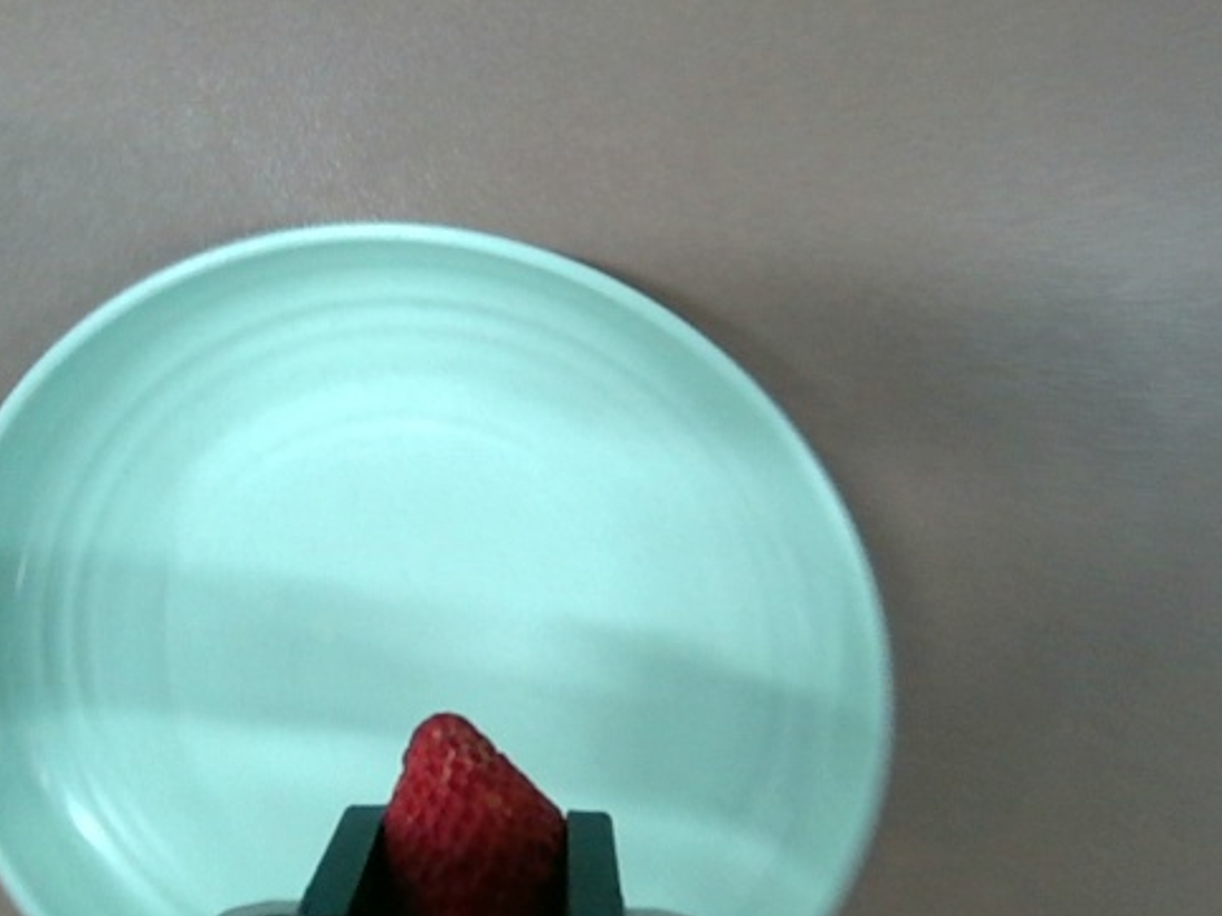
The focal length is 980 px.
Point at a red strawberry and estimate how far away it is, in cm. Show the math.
Pixel: (474, 843)
Edges: (385, 846), (565, 846)
Size in the image = 565 - 385 = 180 px
Actual size ~ 2.7 cm
Depth = focal length * actual size / size in the image = 980 * 2.7 / 180 = 14.7 cm
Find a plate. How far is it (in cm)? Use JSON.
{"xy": [340, 484], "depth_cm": 21.0}
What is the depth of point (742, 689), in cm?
20.9
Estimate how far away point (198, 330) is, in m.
0.197
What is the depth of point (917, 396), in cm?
20.2
